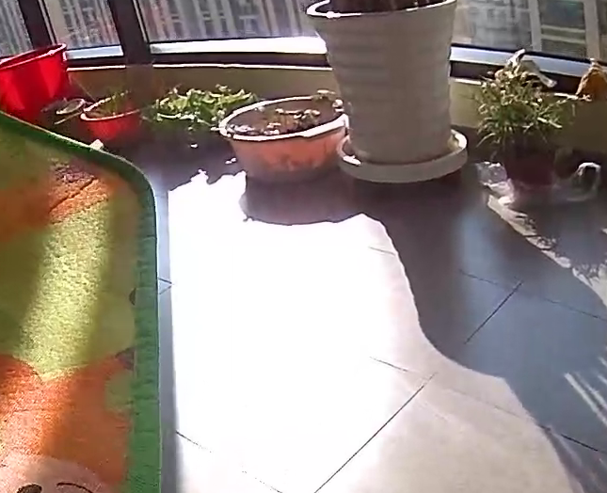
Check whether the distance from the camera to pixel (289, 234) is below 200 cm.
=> Yep
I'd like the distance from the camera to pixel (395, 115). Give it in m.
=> About 1.541 m
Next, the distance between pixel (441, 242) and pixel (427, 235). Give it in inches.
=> About 1.6 in
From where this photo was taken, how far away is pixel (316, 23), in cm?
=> About 148.4 cm
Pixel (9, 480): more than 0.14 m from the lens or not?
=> Yep
